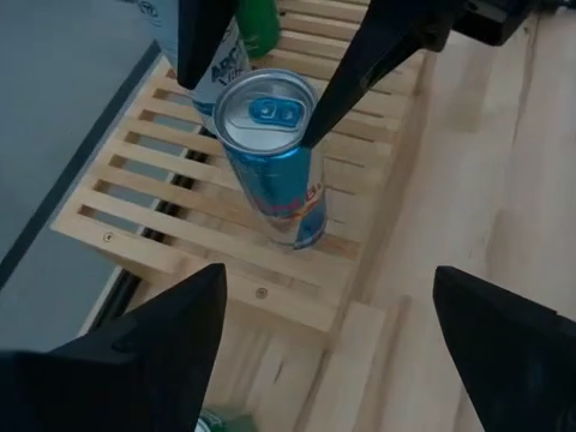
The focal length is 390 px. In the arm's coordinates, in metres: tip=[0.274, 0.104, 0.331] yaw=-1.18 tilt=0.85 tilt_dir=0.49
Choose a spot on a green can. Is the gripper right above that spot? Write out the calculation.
Green can: at (261, 19)
Spot straight below the gripper: (353, 392)
Gap right in the image ~ -0.061 m
Gap up in the image ~ 0.285 m
Image right, in the arm's axes = (cos(yaw), sin(yaw)) = (cos(-1.18), sin(-1.18)) = (0.381, -0.925)
Image up, in the arm's axes = (-sin(yaw), cos(yaw)) = (0.925, 0.381)
Move = gap right * image right + gap up * image up = -0.061 * (0.381, -0.925) + 0.285 * (0.925, 0.381) = (0.240, 0.165) m
New position = tip + move = (0.274, 0.104) + (0.240, 0.165) = (0.514, 0.269) m
Length of the move = sqrt(0.240**2 + 0.165**2) = 0.291 m
Lined up (within 0.02 m)? 0.291 >= 0.02, so no
